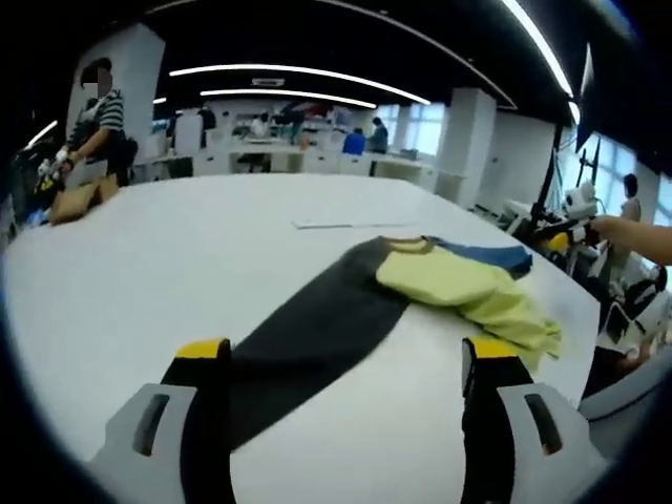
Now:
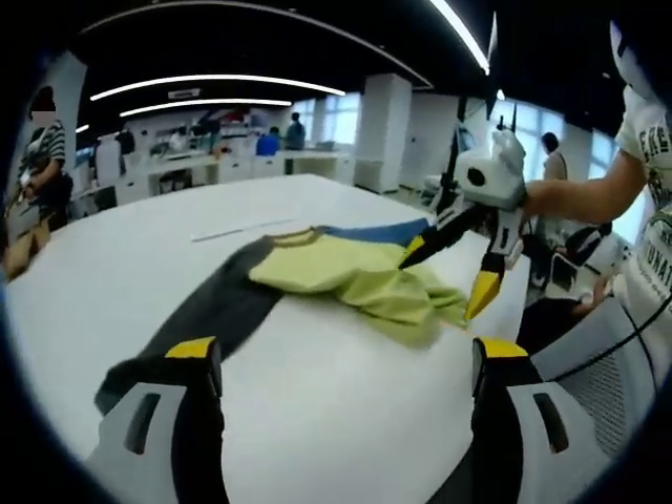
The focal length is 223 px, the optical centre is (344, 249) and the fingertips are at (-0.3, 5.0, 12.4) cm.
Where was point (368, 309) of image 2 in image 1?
[491, 328]
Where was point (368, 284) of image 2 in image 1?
[498, 305]
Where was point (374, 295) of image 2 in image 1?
[500, 316]
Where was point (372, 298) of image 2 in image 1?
[499, 319]
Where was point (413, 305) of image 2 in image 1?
[533, 331]
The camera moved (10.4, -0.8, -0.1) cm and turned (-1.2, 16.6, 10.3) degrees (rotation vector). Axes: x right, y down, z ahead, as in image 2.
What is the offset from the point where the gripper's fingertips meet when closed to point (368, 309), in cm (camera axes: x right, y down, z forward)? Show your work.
Same point in image 1: (491, 328)
Lens distortion: too large to triangulate
Estimated depth ≈ 29.0 cm
Right of the camera ≈ 3.1 cm
Down from the camera ≈ 8.0 cm
Offset = (right, down, depth) - fingertips = (3.1, 8.0, 29.0) - (-0.3, 5.0, 12.4) = (3.4, 3.0, 16.6) cm
Is that point where the fingertips would close? no
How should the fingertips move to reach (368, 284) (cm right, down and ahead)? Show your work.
Same point in image 1: (498, 305)
Lens distortion: too large to triangulate
Estimated depth ≈ 29.3 cm
Right of the camera = (x - centre x) · depth / focal length = (368 - 344) · 29.3 / 223 = 3.2 cm
Down from the camera = (y - centre y) · depth / focal length = (284 - 249) · 29.3 / 223 = 4.6 cm
Offset = (right, down, depth) - fingertips = (3.2, 4.6, 29.3) - (-0.3, 5.0, 12.4) = (3.5, -0.4, 16.9) cm
Is that point where the fingertips would close? no
